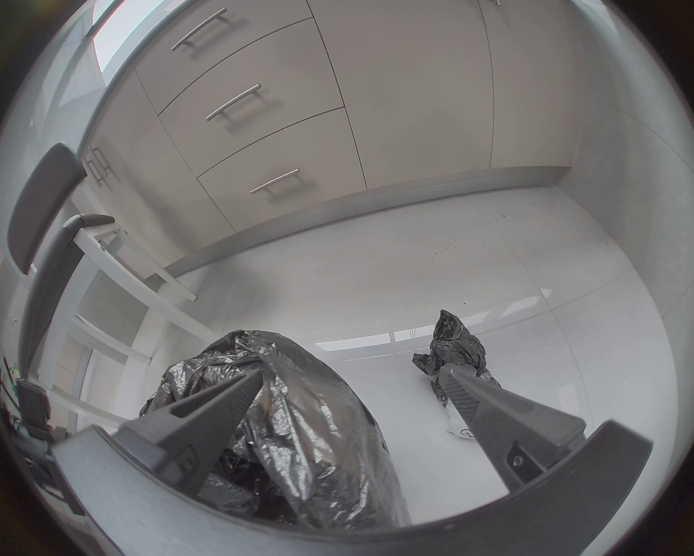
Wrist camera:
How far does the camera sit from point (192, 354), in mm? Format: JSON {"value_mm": 449}
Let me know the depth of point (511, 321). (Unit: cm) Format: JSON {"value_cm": 28.2}
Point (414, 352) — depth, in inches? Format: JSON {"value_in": 12.3}
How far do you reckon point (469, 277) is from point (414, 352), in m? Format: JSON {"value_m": 0.207}
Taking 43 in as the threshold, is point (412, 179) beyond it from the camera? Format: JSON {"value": false}
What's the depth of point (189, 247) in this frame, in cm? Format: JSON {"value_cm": 60.8}
